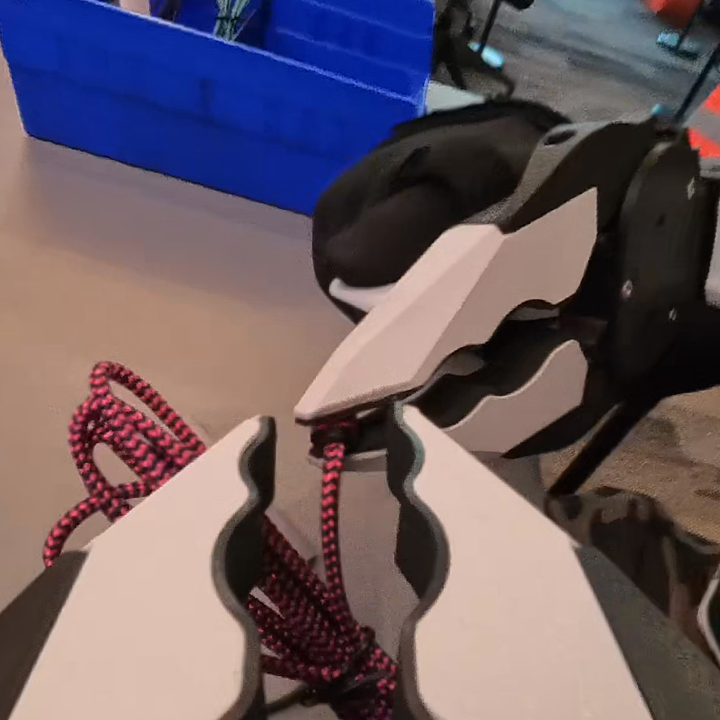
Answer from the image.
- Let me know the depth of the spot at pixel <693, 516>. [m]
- approx. 1.448 metres
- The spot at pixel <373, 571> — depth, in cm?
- approx. 30.5 centimetres
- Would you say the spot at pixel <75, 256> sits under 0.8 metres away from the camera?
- yes
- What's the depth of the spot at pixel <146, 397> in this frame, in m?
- approx. 0.176 metres
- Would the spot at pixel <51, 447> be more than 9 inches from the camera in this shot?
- yes
